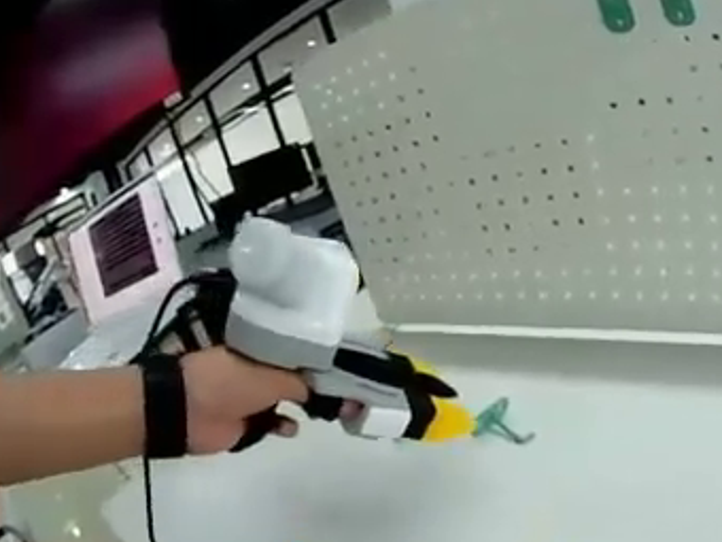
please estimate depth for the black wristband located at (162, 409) 216 millimeters.
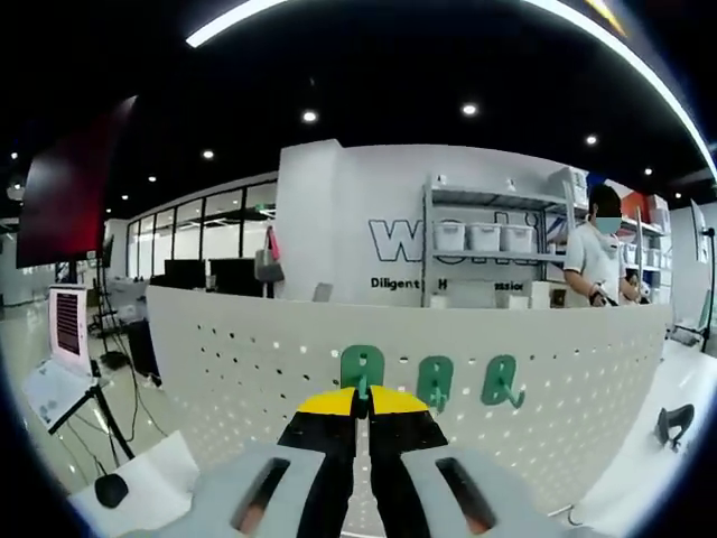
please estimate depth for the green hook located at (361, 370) 166 millimeters.
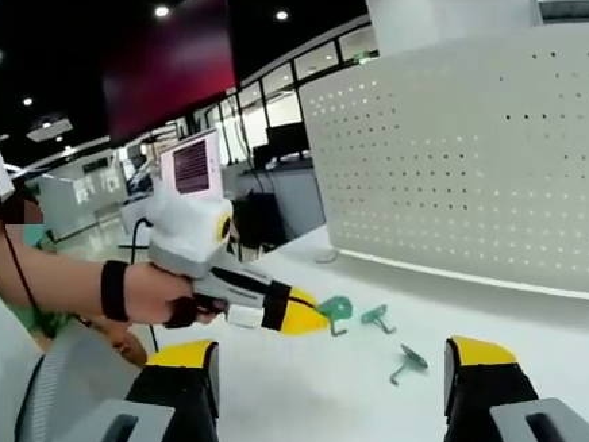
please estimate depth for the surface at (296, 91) 4494 millimeters.
